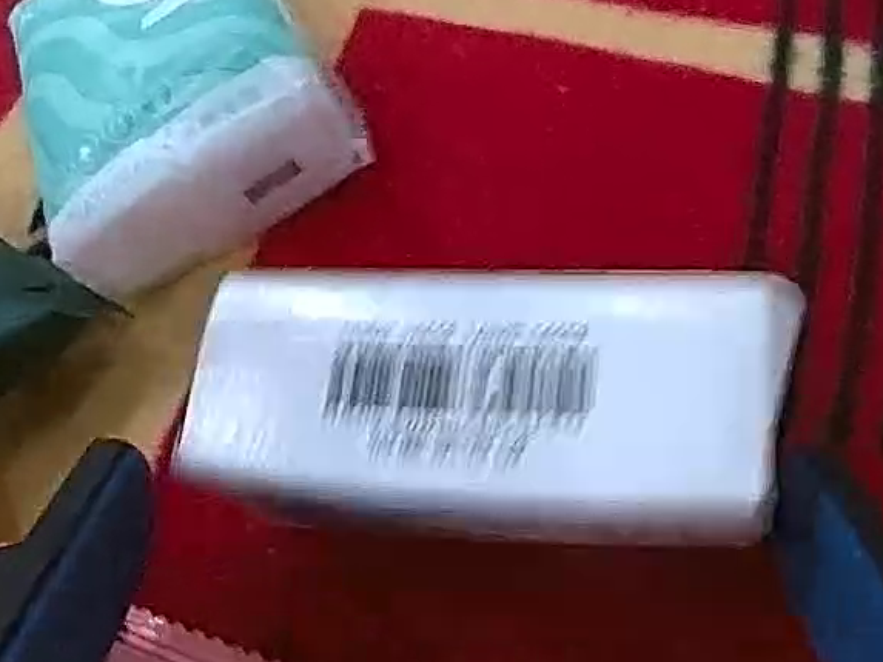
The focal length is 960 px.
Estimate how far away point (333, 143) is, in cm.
15.1
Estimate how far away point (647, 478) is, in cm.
9.8
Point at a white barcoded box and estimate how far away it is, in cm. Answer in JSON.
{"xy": [495, 407], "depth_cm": 10.7}
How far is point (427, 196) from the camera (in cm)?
15.8
